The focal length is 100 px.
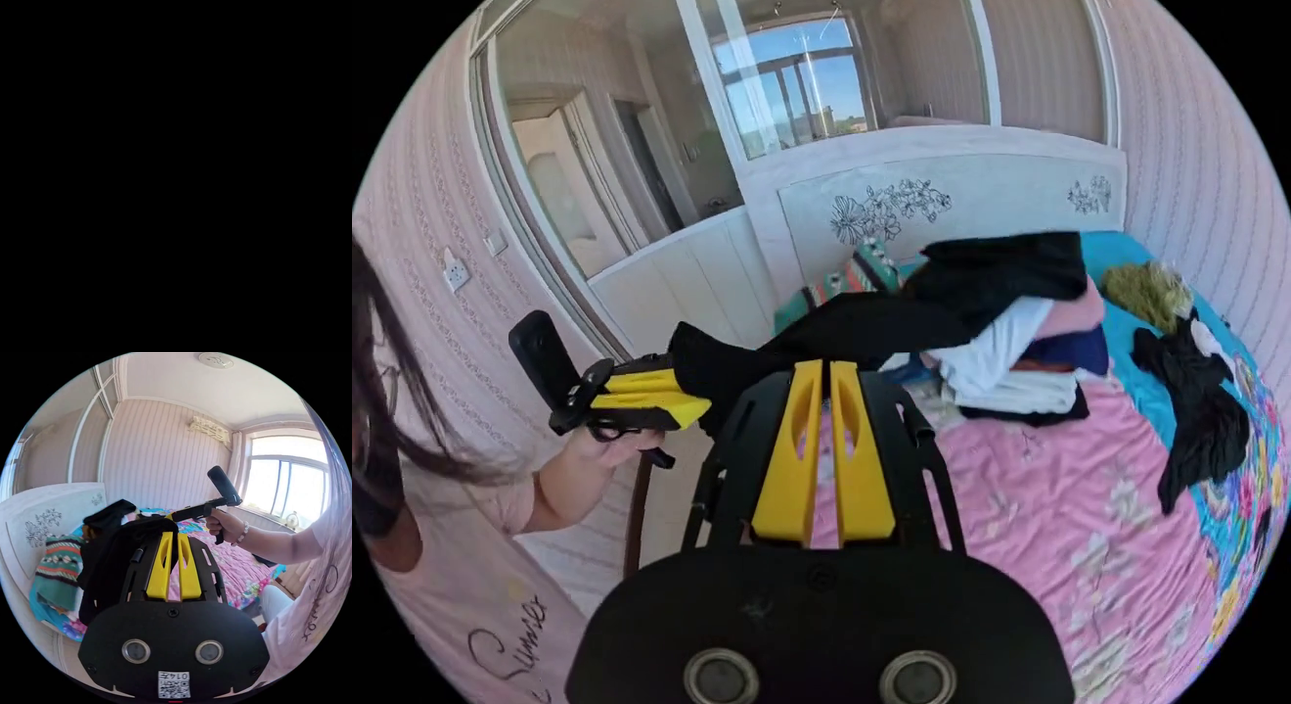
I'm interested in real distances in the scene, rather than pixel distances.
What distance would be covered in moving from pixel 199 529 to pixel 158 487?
1.257 metres

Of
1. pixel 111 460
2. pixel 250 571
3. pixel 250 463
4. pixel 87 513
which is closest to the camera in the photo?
pixel 250 571

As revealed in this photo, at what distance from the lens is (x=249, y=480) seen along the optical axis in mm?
1976

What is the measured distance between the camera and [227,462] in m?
2.153

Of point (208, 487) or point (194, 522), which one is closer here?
point (194, 522)

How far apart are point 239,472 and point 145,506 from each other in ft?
7.709

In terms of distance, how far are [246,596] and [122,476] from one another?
2.379m

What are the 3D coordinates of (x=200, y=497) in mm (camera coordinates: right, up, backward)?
(542, 822, -2394)

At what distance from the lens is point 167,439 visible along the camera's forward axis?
157.0 cm

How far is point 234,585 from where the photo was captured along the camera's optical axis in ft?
1.834

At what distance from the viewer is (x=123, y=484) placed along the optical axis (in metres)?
1.700

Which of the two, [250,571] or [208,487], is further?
[208,487]

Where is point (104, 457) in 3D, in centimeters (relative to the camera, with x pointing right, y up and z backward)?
(-133.6, 136.6, -130.7)

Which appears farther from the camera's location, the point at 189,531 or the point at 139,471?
the point at 139,471

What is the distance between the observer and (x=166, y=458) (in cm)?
175.9

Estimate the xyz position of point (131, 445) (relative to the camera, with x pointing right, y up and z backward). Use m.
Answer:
(-0.867, 1.613, -1.422)

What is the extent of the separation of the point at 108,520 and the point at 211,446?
2.663 metres

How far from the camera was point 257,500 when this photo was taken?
1880 millimetres

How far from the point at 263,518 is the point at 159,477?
225.4 centimetres

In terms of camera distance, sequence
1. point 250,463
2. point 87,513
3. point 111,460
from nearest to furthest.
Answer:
1. point 87,513
2. point 111,460
3. point 250,463

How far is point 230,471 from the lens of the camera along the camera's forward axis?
7.021 feet

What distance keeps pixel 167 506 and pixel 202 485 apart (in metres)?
0.974

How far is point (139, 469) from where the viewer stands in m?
1.697
